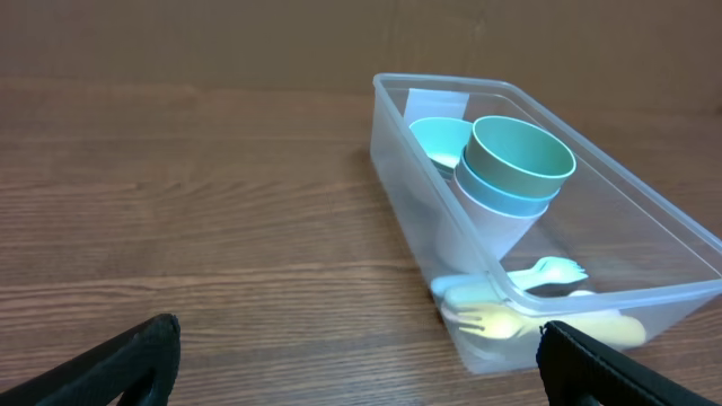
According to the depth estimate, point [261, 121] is 0.50m from the camera.
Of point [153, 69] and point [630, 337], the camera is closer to point [630, 337].
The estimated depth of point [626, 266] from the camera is 0.31m.
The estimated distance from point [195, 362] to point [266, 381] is 0.05m.
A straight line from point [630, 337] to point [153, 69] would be 0.64m long.
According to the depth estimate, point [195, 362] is 0.24m from the camera.
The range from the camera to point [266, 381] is 0.23m.
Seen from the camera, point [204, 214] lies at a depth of 0.34m.
